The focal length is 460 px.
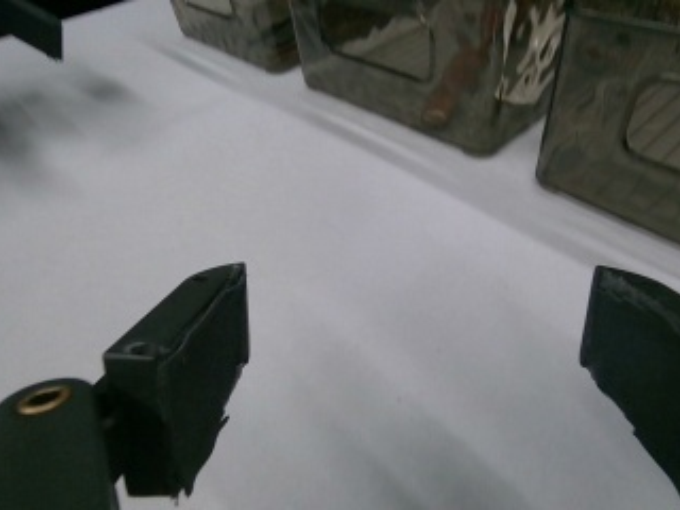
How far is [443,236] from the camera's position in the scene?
19.3cm

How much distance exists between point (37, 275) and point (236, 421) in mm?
132

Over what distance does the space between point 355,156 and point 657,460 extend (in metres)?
0.199

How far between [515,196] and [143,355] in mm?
181

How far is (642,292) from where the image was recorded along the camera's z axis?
79 millimetres

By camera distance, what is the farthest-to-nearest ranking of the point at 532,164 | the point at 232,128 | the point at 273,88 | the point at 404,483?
the point at 273,88 > the point at 232,128 > the point at 532,164 > the point at 404,483

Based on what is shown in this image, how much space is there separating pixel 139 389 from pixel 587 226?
0.587ft

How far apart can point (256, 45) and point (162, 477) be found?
1.058 ft

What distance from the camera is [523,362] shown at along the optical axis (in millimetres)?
147

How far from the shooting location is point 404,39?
0.222m

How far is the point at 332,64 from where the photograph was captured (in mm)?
277

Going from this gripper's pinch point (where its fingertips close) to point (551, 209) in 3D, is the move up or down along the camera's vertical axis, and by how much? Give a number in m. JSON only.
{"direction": "up", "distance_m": 0.026}

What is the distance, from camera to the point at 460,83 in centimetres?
21.1

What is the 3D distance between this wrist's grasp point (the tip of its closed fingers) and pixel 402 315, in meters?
0.059

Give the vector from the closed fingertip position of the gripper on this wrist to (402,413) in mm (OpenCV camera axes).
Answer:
(3, 42, 30)

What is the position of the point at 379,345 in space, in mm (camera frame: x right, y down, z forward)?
(14, 31, 161)

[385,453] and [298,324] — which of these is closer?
[385,453]

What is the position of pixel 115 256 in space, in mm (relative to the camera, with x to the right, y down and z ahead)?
(-102, 0, 218)

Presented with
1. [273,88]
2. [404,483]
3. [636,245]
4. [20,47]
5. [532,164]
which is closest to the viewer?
[404,483]

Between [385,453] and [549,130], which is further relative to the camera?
[549,130]

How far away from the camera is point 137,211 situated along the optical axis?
241 millimetres

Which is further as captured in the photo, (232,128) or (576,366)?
(232,128)

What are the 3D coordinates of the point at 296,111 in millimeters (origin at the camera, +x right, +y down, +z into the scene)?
(-27, -90, 291)

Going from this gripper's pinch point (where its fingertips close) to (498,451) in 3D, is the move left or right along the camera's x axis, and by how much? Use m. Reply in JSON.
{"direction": "right", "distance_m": 0.029}

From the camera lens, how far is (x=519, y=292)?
0.545 feet

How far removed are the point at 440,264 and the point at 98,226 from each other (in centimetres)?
16.9

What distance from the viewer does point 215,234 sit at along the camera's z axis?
0.217 m
